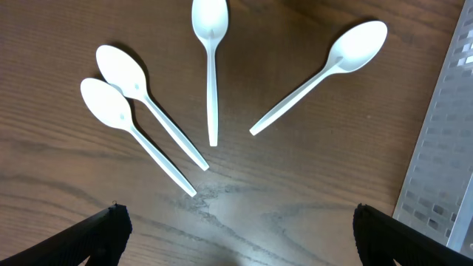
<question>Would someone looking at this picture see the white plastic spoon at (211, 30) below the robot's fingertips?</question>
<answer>no</answer>
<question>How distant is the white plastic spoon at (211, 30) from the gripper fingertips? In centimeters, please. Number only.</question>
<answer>20.8</answer>
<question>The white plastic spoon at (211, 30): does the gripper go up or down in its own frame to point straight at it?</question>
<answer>up</answer>
